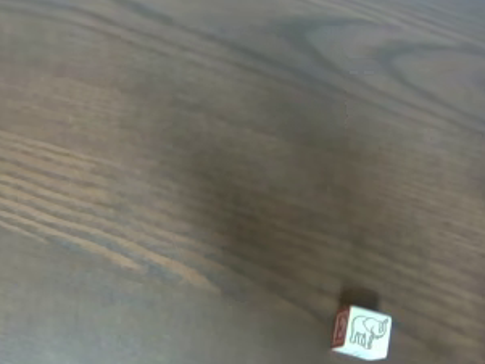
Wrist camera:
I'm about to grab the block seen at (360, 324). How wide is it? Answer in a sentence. I'd say 1.5 inches.
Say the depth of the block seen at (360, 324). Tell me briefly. 14.4 inches.
